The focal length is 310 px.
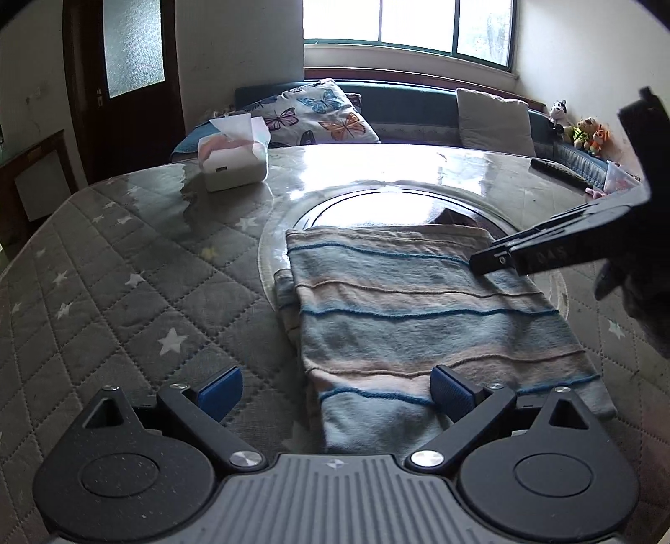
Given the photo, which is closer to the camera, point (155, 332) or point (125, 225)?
point (155, 332)

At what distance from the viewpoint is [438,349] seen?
0.560 feet

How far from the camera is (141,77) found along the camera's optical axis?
147.1 centimetres

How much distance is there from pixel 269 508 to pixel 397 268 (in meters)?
0.20

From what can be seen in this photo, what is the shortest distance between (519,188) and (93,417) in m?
0.57

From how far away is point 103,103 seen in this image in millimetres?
1425

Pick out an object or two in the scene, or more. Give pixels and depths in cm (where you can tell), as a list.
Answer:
- tissue box (235, 163): 36.8 cm
- bright window (401, 21)
- folded striped garment (418, 317): 19.0 cm
- desk (104, 268): 26.2 cm

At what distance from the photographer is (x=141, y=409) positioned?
77 mm

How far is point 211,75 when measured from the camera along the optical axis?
141.9cm

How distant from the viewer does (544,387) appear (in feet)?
0.51

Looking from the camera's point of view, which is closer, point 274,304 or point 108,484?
point 108,484

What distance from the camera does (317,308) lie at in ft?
0.60

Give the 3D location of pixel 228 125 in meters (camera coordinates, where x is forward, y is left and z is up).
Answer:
(0.373, 0.154, 0.239)

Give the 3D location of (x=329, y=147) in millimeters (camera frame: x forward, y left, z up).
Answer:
(529, 14, 272)

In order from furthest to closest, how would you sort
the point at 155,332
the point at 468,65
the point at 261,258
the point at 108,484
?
1. the point at 468,65
2. the point at 261,258
3. the point at 155,332
4. the point at 108,484

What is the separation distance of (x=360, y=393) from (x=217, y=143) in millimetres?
386

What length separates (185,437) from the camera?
0.230 ft

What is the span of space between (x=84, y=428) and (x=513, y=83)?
3.46 m
